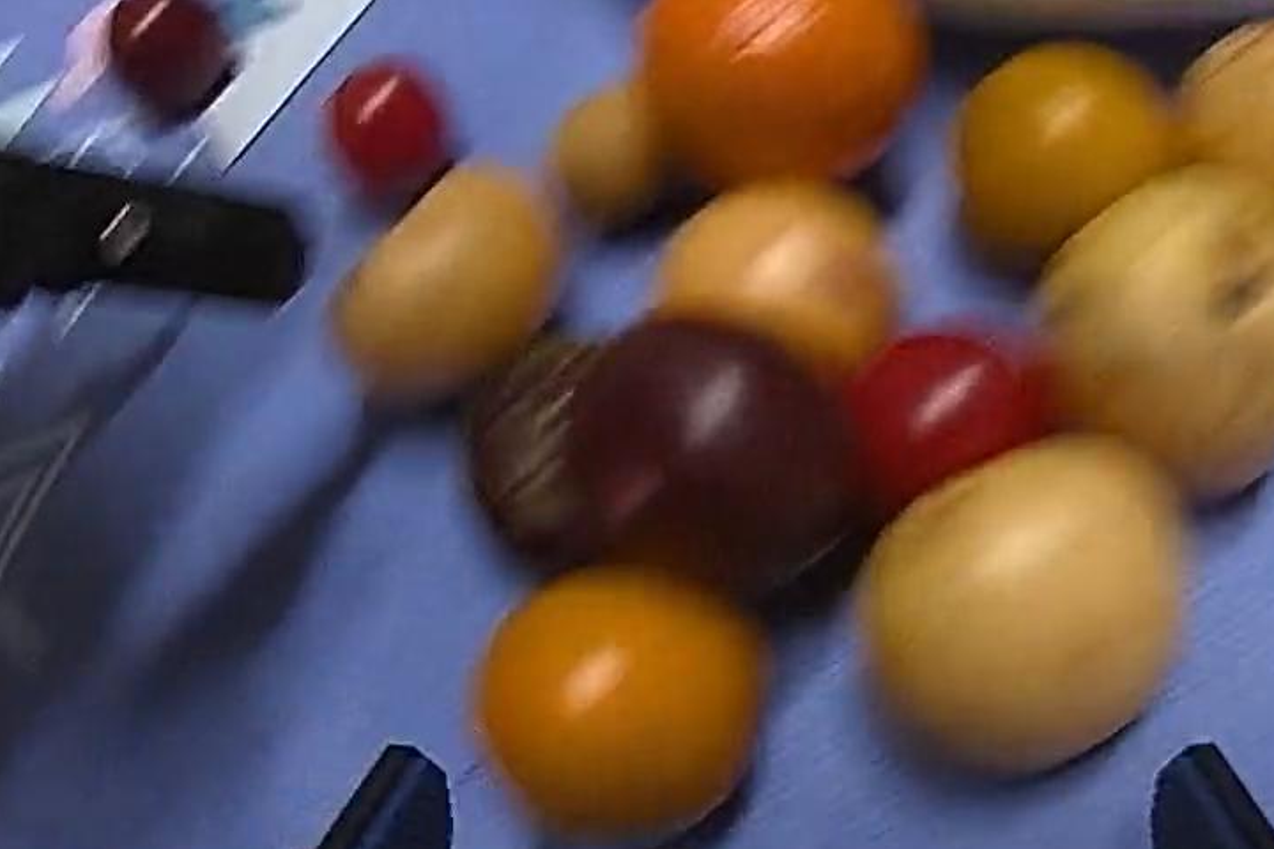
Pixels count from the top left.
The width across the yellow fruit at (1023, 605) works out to 1.8 inches.
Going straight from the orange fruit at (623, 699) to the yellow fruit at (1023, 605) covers 2.0 inches.
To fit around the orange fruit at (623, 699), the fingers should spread 1.5 inches.
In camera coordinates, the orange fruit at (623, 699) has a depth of 5.2 inches.
